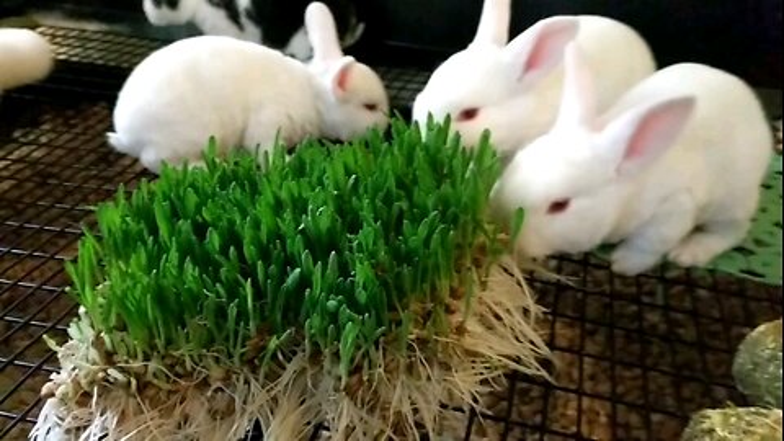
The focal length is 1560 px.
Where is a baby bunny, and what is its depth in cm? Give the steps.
Position in the image: (642, 170)
Endpoints: (498, 206), (770, 138)
Size in the image = √((770 - 498)² + (206 - 138)²) = 280 px
True size ≈ 17.0 cm
Depth = focal length × true size / size in the image = 1560 × 17.0 / 280 = 94.7 cm
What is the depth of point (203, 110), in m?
1.06
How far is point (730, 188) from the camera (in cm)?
99.3
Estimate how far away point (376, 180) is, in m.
0.86
